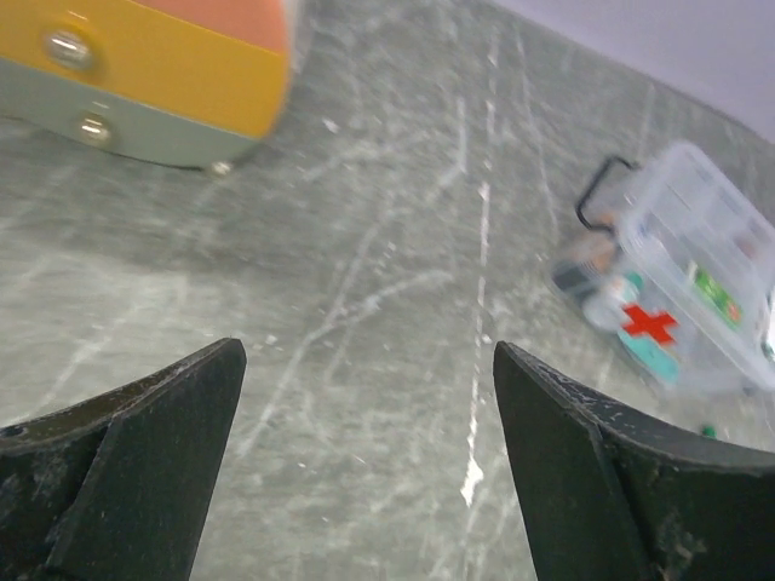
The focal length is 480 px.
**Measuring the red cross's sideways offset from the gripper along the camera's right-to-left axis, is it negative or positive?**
negative

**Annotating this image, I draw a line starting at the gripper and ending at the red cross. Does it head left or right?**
right

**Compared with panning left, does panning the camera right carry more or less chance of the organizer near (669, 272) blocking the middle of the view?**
more

